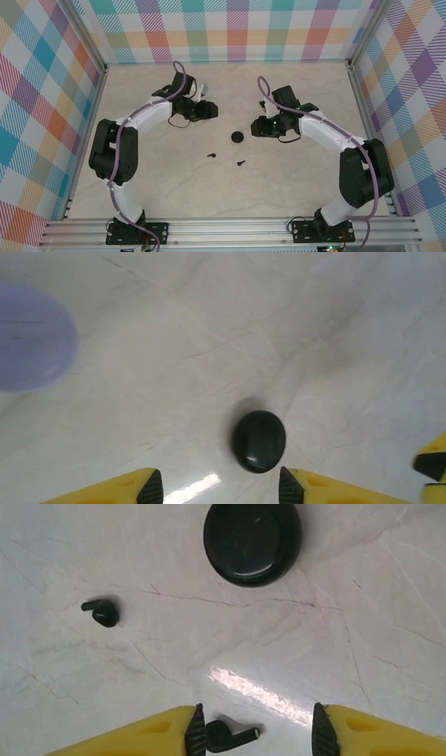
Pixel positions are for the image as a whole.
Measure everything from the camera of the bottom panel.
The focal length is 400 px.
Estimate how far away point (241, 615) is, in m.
0.208
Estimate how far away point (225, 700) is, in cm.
21.7
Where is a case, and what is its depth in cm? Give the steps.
Position in the image: (252, 533)
Opposite edges: (203, 534), (301, 534)
Size in the image = 301 − 203 = 98 px
Physical size ≈ 4.8 cm
Distance = focal length × physical size / size in the image = 400 × 4.8 / 98 = 19.6 cm
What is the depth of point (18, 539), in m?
0.300
